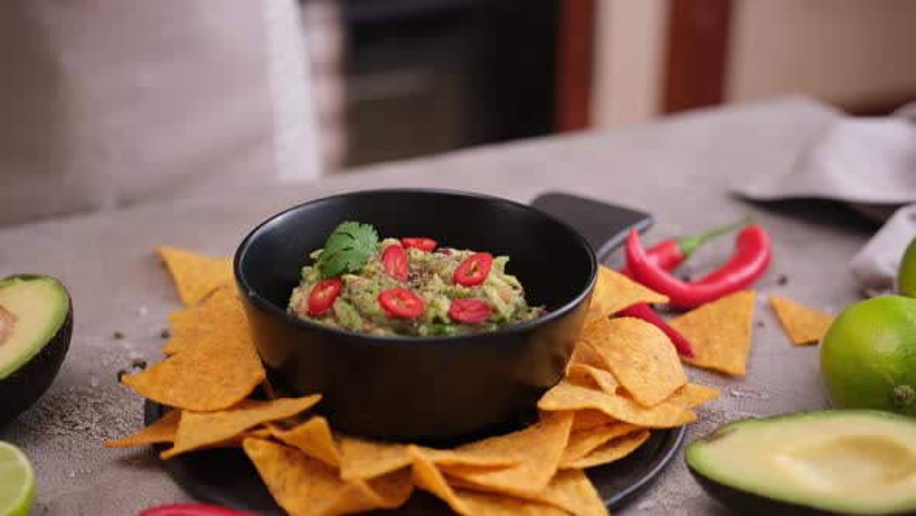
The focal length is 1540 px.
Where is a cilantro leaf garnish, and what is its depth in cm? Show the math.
Position in the image: (346, 249)
Edge pixels: (322, 271), (373, 227)
Apparent span = √((373 − 322)² + (271 − 227)²) = 67 px
Actual span ≈ 2.7 cm
Distance from the camera = focal length × actual span / apparent span = 1540 × 2.7 / 67 = 62.1 cm
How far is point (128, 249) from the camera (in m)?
0.808
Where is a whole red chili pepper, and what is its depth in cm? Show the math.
Position in the image: (710, 283)
Edge pixels: (635, 278), (769, 261)
Apparent span = √((769 − 635)² + (278 − 261)²) = 135 px
Actual span ≈ 6.6 cm
Distance from the camera = focal length × actual span / apparent span = 1540 × 6.6 / 135 = 75.3 cm
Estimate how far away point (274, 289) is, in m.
0.652
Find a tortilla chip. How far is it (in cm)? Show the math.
Position in the image: (232, 421)
Edge pixels: (160, 456), (320, 395)
Apparent span = √((320 − 160)² + (456 − 395)²) = 171 px
Actual span ≈ 6.5 cm
Distance from the camera = focal length × actual span / apparent span = 1540 × 6.5 / 171 = 58.5 cm
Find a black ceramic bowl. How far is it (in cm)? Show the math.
Position in the image: (421, 364)
Edge pixels: (250, 317), (582, 317)
Apparent span = 582 − 250 = 332 px
Actual span ≈ 12.6 cm
Distance from the camera = focal length × actual span / apparent span = 1540 × 12.6 / 332 = 58.4 cm
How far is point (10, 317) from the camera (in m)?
0.617
